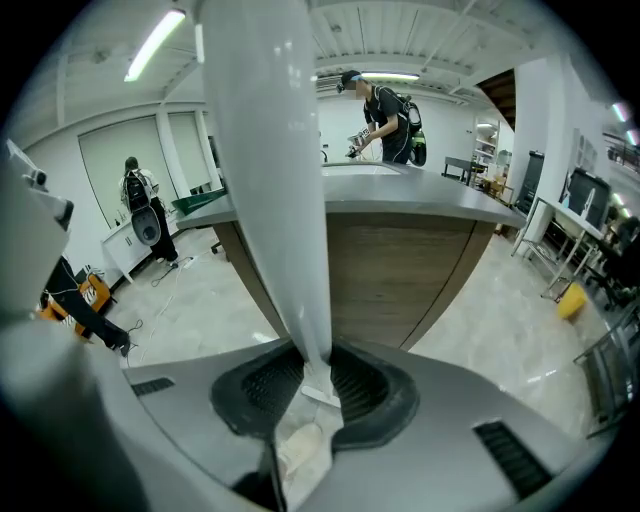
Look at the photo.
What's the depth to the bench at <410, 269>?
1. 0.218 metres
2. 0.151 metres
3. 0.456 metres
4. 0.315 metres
1

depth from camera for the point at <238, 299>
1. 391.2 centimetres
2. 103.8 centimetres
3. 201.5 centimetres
2

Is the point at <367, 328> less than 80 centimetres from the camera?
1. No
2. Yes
2

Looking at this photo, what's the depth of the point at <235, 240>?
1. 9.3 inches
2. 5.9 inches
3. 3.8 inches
1

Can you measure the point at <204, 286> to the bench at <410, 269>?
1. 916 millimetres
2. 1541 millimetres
2

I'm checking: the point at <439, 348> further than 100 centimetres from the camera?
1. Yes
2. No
2

